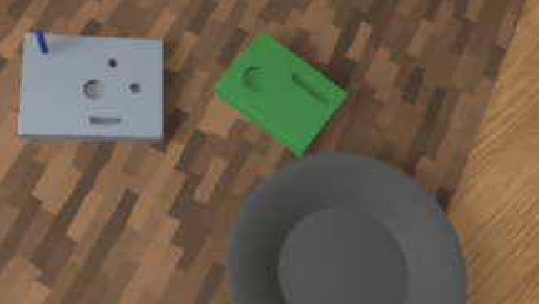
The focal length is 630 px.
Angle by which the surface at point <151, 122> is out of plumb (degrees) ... 90
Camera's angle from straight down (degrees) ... 24
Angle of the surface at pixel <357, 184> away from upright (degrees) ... 73
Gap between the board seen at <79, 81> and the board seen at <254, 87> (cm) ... 3
